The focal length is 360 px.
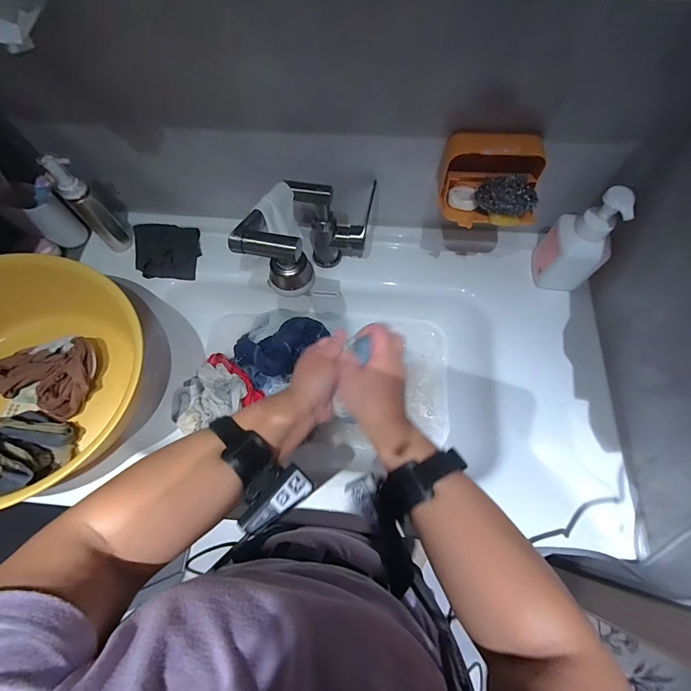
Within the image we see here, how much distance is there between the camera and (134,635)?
0.686ft

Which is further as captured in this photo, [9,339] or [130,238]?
[130,238]

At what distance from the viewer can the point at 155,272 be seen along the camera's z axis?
0.626 m

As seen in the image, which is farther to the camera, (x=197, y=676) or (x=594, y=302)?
(x=594, y=302)

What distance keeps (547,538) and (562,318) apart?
341mm

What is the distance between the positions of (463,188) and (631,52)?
0.688 feet

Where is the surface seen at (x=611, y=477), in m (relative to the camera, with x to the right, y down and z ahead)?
(0.370, 0.184, 0.494)

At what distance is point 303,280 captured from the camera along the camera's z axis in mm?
419

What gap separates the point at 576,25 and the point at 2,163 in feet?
2.660

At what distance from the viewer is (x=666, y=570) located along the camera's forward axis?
1.389 feet

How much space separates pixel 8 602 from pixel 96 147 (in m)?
0.595

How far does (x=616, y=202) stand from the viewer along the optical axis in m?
0.470

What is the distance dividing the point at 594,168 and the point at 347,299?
434 millimetres

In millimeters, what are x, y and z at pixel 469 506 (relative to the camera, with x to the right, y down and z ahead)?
(99, 129, 283)

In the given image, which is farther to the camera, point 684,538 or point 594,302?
point 594,302

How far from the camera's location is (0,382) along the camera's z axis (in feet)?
1.706

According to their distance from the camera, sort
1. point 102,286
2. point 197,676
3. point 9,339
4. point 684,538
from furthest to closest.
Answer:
point 102,286 → point 9,339 → point 684,538 → point 197,676

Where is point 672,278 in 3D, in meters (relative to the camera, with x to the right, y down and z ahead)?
(0.431, -0.089, 0.469)

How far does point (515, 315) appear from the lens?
2.031 ft

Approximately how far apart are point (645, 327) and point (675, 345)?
54 mm

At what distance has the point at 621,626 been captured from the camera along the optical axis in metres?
0.480

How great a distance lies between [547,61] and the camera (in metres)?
0.412

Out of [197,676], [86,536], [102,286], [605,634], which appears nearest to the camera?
[197,676]
